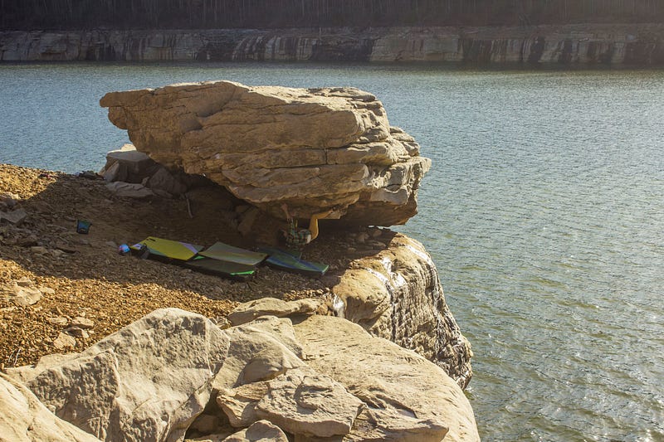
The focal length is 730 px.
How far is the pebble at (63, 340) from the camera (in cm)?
623.8
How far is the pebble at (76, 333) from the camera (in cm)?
644.1
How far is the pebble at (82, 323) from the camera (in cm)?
659.8
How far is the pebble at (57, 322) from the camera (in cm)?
651.6
